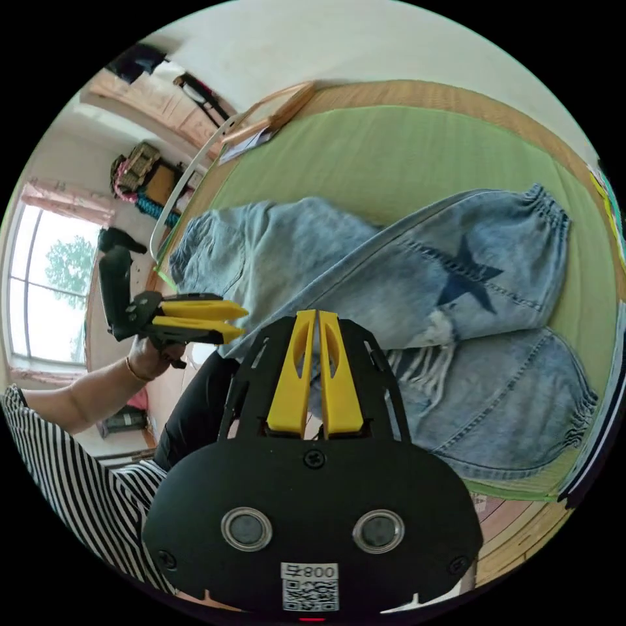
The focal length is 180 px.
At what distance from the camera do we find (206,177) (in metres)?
0.628

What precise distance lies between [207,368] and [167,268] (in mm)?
539

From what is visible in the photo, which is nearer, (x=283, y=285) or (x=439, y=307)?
(x=439, y=307)

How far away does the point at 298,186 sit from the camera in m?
0.352

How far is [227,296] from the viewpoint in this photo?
14.28 inches

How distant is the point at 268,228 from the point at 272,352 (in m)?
0.266

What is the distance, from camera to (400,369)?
21.5 cm

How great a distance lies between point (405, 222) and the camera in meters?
0.205

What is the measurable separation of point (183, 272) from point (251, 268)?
32.8 centimetres

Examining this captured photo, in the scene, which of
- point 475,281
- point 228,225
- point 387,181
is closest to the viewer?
point 475,281

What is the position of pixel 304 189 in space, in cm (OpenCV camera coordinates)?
(-2.5, -27.9, 34.3)

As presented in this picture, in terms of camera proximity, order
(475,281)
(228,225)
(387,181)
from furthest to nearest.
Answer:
(228,225) > (387,181) > (475,281)

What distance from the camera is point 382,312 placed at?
223 millimetres

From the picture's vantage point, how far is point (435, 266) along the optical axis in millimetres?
204

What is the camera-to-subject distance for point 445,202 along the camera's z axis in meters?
0.189

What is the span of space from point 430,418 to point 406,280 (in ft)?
0.599

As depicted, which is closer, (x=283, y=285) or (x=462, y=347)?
(x=462, y=347)

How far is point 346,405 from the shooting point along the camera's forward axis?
0.214 feet

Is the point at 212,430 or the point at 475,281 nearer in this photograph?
the point at 475,281

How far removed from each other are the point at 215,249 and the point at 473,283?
504 millimetres

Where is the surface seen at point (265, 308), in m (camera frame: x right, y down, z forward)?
(-0.089, -0.016, 0.314)

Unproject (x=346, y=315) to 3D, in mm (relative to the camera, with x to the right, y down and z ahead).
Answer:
(41, -3, 241)

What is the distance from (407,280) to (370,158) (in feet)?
0.942
